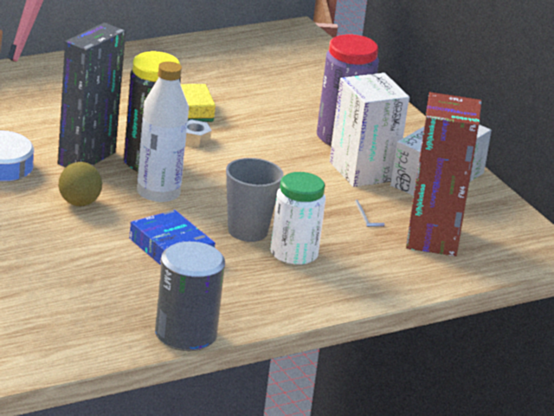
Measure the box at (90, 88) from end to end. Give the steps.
Real size ≈ 18.1 cm
Edge pixels: (85, 162), (96, 26)
Apparent size = sqrt((96 - 85)^2 + (162 - 26)^2) = 136 px
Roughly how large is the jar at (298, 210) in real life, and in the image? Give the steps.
Real size ≈ 11.7 cm
Edge pixels: (292, 265), (304, 172)
Apparent size = sqrt((304 - 292)^2 + (265 - 172)^2) = 94 px
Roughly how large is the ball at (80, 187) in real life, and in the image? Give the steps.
Real size ≈ 5.5 cm
Edge pixels: (80, 162), (80, 205)
Apparent size = 205 - 162 = 43 px
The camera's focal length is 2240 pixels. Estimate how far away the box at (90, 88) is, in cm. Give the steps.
Depth = focal length * real size / apparent size = 2240 * 18.1 / 136 = 298.1 cm
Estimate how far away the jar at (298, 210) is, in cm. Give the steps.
Depth = focal length * real size / apparent size = 2240 * 11.7 / 94 = 278.8 cm
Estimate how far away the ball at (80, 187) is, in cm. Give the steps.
Depth = focal length * real size / apparent size = 2240 * 5.5 / 43 = 286.5 cm
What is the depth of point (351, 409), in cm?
378.8
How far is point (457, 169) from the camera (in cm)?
281.0
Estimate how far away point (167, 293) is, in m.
2.587
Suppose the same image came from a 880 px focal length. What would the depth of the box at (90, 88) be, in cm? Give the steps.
Depth = focal length * real size / apparent size = 880 * 18.1 / 136 = 117.1 cm
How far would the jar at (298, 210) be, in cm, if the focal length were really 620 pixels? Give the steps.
Depth = focal length * real size / apparent size = 620 * 11.7 / 94 = 77.2 cm
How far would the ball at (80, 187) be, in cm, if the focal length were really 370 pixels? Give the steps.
Depth = focal length * real size / apparent size = 370 * 5.5 / 43 = 47.3 cm
